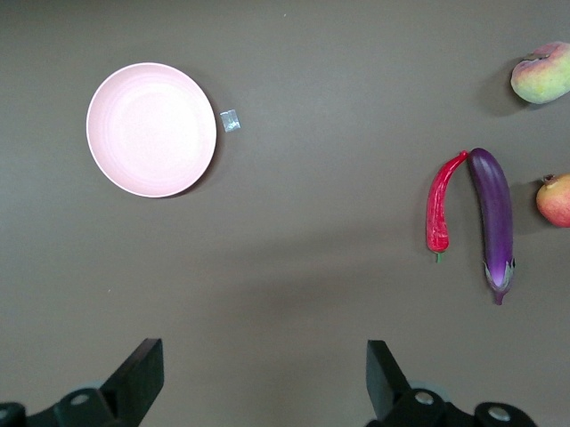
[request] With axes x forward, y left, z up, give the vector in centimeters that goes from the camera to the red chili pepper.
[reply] 52.8, -22.9, -1.5
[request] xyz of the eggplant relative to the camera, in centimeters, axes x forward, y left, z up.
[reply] 50.0, -29.5, 5.2
